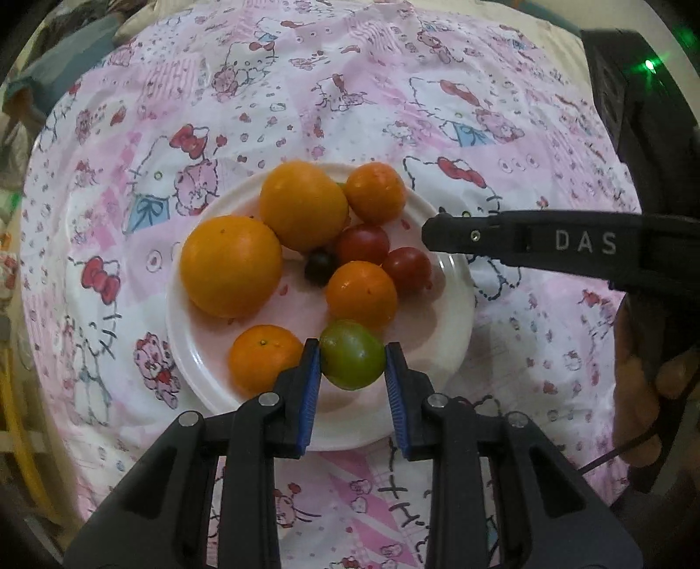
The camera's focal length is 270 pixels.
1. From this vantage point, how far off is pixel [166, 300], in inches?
Somewhere near 5.6 in.
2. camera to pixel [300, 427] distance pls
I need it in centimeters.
Around 6.9 cm.
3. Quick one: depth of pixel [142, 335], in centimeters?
About 14.3 cm.
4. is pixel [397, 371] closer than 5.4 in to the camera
Yes.
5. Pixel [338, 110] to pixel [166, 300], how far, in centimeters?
Around 23.4 cm.
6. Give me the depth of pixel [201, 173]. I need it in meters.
Somewhere near 0.192 m.
